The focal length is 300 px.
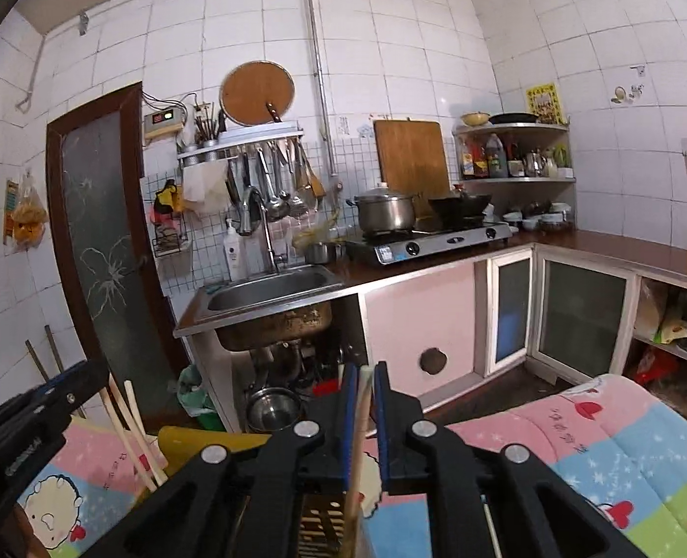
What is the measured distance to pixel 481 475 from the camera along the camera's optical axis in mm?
60

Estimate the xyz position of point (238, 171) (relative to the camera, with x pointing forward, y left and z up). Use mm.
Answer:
(1276, 489, 496)

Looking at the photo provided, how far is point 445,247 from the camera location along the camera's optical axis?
1151 mm

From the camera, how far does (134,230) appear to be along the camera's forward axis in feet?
3.972

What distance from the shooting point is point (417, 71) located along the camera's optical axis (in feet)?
4.909

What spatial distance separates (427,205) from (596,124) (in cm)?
119.2

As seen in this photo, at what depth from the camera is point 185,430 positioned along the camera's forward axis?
15.8 centimetres

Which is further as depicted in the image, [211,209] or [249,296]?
[211,209]

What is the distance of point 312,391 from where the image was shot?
1249 millimetres

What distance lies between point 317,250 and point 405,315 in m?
0.535

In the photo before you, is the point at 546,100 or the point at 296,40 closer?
the point at 296,40

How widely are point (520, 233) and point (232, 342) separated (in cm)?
151.4

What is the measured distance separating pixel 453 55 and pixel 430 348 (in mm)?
1901

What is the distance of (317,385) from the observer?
1285 mm

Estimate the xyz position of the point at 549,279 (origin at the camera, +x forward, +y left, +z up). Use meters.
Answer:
(1.203, -0.979, 0.010)

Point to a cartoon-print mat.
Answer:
(631, 460)

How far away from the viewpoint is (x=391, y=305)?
111.3 cm

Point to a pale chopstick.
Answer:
(358, 441)
